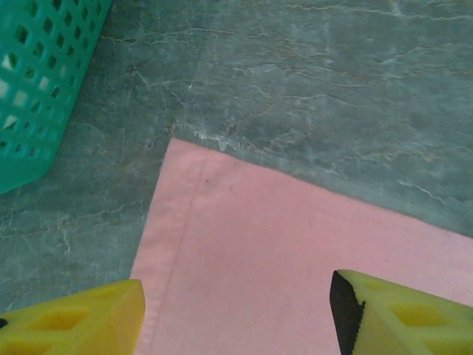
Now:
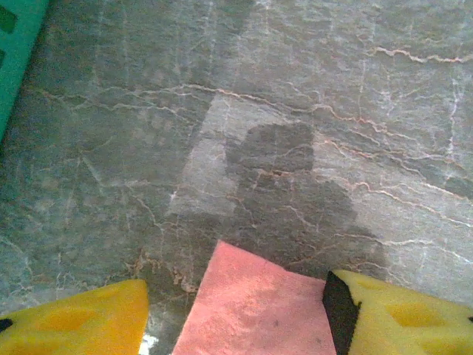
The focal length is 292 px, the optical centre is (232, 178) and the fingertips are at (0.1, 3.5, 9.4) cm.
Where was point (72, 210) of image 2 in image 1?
[130, 101]
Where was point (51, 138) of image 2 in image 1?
[116, 62]
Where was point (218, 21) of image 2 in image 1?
out of view
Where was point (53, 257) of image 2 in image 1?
[120, 130]
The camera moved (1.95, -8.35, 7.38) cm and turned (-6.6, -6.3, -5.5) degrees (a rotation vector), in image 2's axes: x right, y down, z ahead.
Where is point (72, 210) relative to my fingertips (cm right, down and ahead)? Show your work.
Match in image 1: (130, 101)
Lens distortion: small
Without the rotation = (130, 101) rotated by (6.6, 6.3, 5.5) degrees = (171, 59)
Parallax in y = 59 - 210 = -151 px
Pixels from centre = 59 - 178 = -119 px
Depth = (focal length · move down - pixels from centre · move ahead) / parallax = (292 · (-8.35) - (-119) · 7.38) / (-151) = (-2438.2 - (-878.22)) / (-151) = -1559.98 / (-151) = 10.3 cm
Right of the camera = (x - centre x) · depth / focal length = (72 - 232) · 10.3 / 292 = -5.6 cm
Down from the camera = (y - centre y) · depth / focal length = (210 - 178) · 10.3 / 292 = 1.1 cm
Offset = (right, down, depth) - fingertips = (-5.6, 1.1, 10.3) - (0.1, 3.5, 9.4) = (-5.7, -2.4, 0.9) cm
Between the fingers? no
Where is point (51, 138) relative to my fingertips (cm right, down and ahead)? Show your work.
Match in image 1: (116, 62)
Lens distortion: small
Without the rotation = (116, 62) rotated by (6.6, 6.3, 5.5) degrees = (160, 17)
Parallax in y = 17 - 138 = -121 px
Pixels from centre = 17 - 178 = -161 px
Depth = (focal length · move down - pixels from centre · move ahead) / parallax = (292 · (-8.35) - (-161) · 7.38) / (-121) = (-2438.2 - (-1188.18)) / (-121) = -1250.02 / (-121) = 10.3 cm
Right of the camera = (x - centre x) · depth / focal length = (51 - 232) · 10.3 / 292 = -6.4 cm
Down from the camera = (y - centre y) · depth / focal length = (138 - 178) · 10.3 / 292 = -1.4 cm
Offset = (right, down, depth) - fingertips = (-6.4, -1.4, 10.3) - (0.1, 3.5, 9.4) = (-6.5, -4.9, 0.9) cm
Between the fingers? no
